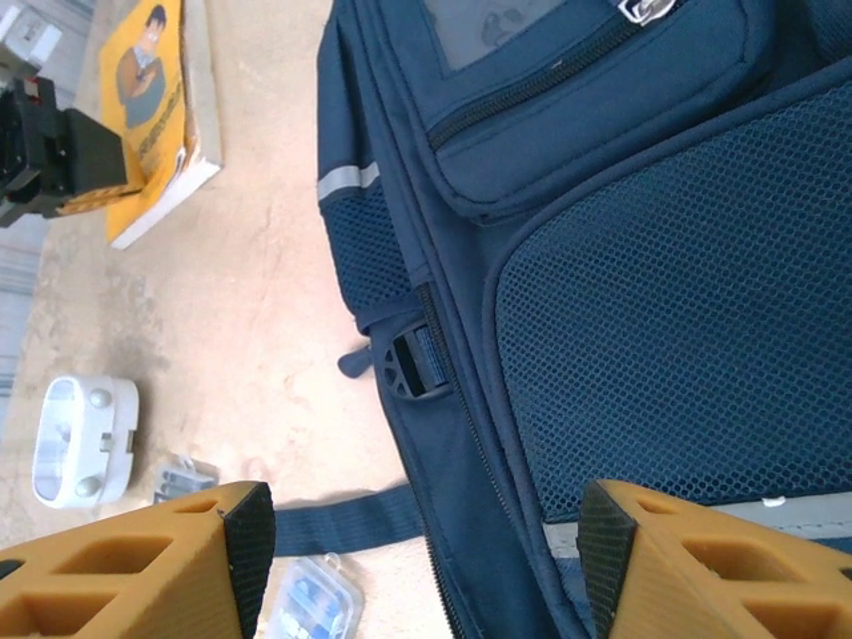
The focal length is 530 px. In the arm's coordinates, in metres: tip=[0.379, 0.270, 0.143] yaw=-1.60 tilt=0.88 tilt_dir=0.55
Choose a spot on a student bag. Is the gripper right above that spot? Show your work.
Student bag: at (599, 333)
Going straight down, the gripper lands at: (565, 479)
Gap right in the picture ≈ 0.013 m
Gap up in the picture ≈ 0.042 m
Picture right, in the arm's axes = (cos(yaw), sin(yaw)) = (cos(-1.60), sin(-1.60)) = (-0.029, -1.000)
Picture up, in the arm's axes = (-sin(yaw), cos(yaw)) = (1.000, -0.029)
Move = gap right × picture right + gap up × picture up = 0.013 × (-0.029, -1.000) + 0.042 × (1.000, -0.029) = (0.042, -0.014) m
Goal = tip + move = (0.379, 0.270) + (0.042, -0.014) = (0.421, 0.256) m
Length of the move = √(0.042² + (-0.014)²) = 0.044 m
Lined up (within 0.02 m)? 0.044 ≥ 0.02, so no
